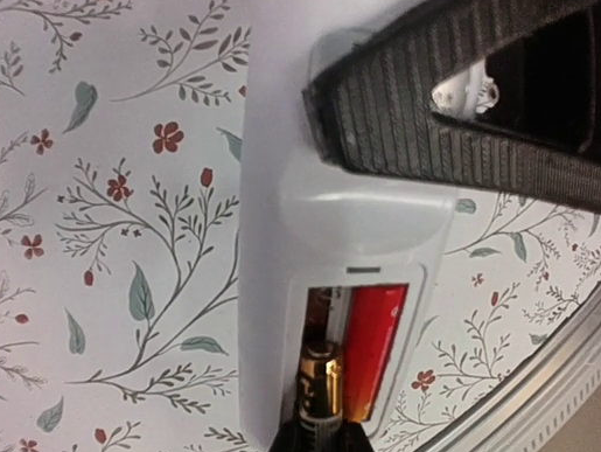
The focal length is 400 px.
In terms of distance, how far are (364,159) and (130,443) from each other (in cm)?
23.6

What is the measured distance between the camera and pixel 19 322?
180 mm

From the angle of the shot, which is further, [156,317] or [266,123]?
[156,317]

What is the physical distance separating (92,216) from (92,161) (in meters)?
0.028

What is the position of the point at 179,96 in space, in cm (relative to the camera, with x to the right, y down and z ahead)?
(-6.3, -6.7, 19.2)

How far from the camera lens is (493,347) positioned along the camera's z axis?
0.273 m

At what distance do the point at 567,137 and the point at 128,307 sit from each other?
8.11 inches

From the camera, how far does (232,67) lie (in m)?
0.197

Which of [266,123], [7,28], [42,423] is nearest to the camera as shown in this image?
[266,123]

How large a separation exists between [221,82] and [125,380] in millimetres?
172

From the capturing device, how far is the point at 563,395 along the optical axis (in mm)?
314

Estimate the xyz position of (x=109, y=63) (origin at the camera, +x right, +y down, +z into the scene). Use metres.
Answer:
(-0.100, -0.084, 0.179)

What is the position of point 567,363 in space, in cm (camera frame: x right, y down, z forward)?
(25.7, 13.2, 30.8)

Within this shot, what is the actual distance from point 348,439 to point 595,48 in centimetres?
9.9

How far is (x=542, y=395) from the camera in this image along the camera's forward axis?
0.302 meters

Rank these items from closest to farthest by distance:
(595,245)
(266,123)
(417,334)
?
(266,123)
(417,334)
(595,245)

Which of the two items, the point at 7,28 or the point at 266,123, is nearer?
the point at 266,123

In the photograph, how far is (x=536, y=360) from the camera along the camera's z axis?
0.292 meters

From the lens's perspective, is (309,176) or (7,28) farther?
(7,28)

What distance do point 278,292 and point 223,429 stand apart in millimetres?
189

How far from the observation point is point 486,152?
2.22 inches

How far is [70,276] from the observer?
0.613 ft

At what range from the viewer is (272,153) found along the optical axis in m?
0.064
